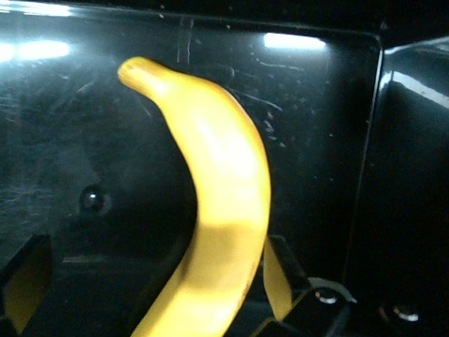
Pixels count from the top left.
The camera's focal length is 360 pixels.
Q: Does the end effector have to travel left to line up with the banana near (224, 199)?
[A] No
[B] Yes
A: A
Q: How far in front of the tool tip does the banana near (224, 199) sit along the approach axis, ignoring sideways offset? (Unit: inches)
A: 0.2 in
Q: In the end effector's frame, what's the up/down move from the current aim to the banana near (224, 199)?
[A] 1.0 in down
[B] 1.0 in up
A: B
